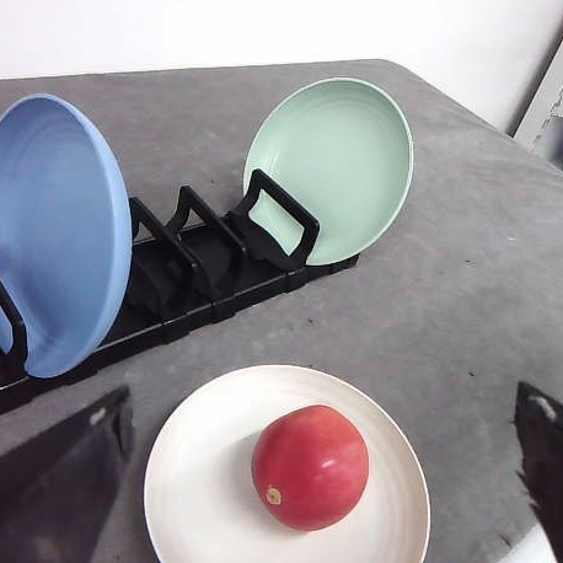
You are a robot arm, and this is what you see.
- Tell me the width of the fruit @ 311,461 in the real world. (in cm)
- Around 7.7 centimeters across.
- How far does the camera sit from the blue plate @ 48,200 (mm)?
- I'd say 439 millimeters.
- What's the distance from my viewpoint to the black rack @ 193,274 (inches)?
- About 18.2 inches.
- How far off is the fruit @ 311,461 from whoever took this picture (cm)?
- Approximately 35.6 centimeters.
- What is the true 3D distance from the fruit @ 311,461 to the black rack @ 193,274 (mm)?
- Roughly 188 millimeters in a straight line.
